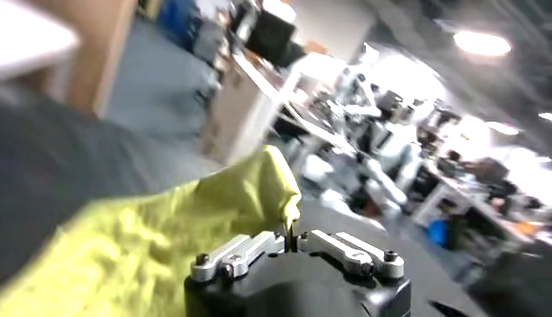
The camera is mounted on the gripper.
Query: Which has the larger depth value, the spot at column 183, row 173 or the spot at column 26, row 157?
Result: The spot at column 183, row 173
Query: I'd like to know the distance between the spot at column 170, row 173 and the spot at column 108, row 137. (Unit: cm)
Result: ~9.9 cm
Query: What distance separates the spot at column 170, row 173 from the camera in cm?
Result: ~41.9 cm
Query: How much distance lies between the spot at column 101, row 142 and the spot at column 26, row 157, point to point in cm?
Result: ~9.1 cm
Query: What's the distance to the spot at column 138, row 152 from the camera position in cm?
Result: ~41.3 cm
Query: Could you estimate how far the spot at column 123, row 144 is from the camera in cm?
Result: ~40.7 cm
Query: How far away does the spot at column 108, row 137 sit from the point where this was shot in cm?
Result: ~40.0 cm
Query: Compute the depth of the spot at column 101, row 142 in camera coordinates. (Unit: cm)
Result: ~38.3 cm
